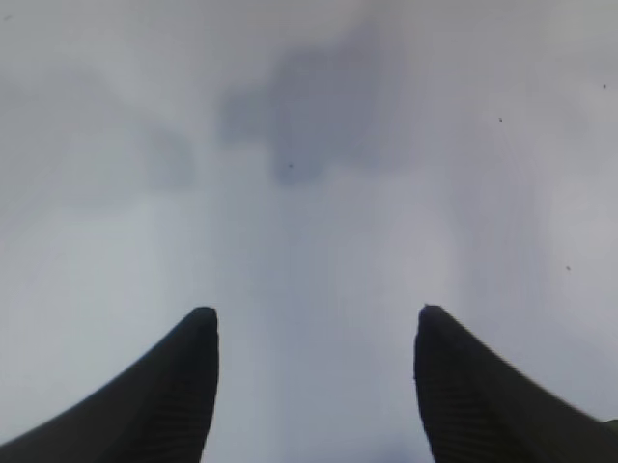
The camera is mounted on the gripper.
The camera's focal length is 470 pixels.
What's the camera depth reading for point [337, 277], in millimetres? about 247 mm
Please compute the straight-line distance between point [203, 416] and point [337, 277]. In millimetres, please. about 147 mm
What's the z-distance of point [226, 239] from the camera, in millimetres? about 232 mm
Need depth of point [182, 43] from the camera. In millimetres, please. about 215 mm
